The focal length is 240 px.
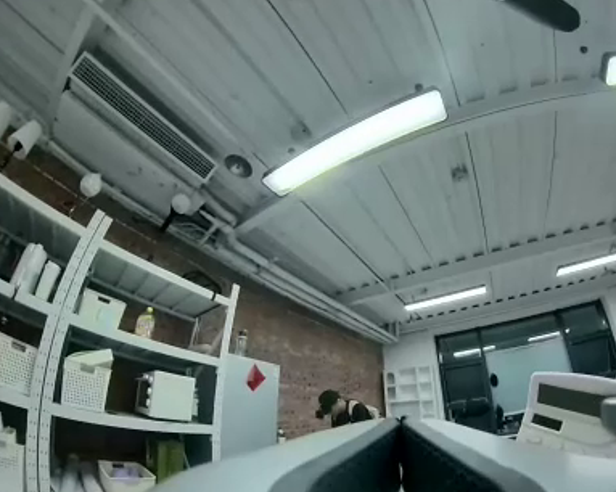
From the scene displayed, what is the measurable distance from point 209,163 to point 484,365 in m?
4.67

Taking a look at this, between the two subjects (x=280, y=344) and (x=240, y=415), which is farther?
(x=280, y=344)

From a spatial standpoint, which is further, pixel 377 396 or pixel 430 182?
pixel 377 396

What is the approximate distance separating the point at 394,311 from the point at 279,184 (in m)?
3.22

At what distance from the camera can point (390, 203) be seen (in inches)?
85.67

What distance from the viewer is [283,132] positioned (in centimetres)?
181.7

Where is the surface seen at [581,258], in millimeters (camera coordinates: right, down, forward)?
(3771, -68, 2052)

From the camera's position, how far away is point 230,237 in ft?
7.52

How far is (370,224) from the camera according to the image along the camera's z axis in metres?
2.43

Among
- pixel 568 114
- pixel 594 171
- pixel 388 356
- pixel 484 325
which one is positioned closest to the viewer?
pixel 568 114

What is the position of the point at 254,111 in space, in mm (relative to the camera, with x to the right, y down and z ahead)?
(-400, -924, 1719)

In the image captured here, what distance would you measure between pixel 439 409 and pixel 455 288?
2.10m

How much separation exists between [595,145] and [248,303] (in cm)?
365.5

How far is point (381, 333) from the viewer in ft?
12.49

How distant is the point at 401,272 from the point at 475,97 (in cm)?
224.2

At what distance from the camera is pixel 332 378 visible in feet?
9.94

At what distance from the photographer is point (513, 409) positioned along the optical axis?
2.36 meters

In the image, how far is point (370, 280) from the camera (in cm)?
325.3

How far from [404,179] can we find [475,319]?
319.1cm

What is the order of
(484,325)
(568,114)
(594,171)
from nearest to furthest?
(568,114)
(594,171)
(484,325)

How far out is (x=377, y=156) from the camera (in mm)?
1580

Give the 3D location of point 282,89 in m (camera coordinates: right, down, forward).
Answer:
(-0.215, -1.013, 1.571)
